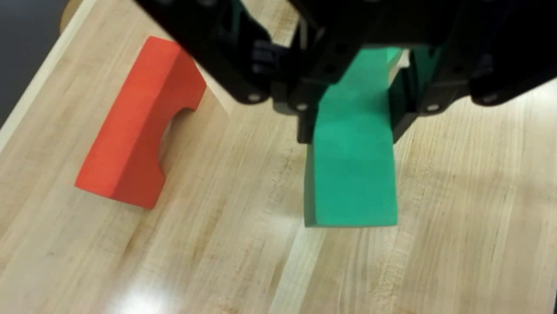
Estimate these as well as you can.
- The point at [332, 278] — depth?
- It's about 24.5 cm away.
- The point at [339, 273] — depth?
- It's about 24.5 cm away.
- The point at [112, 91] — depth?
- It's about 30.8 cm away.
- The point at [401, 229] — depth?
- It's about 24.7 cm away.
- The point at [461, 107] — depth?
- It's about 25.9 cm away.
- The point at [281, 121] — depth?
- It's about 27.5 cm away.
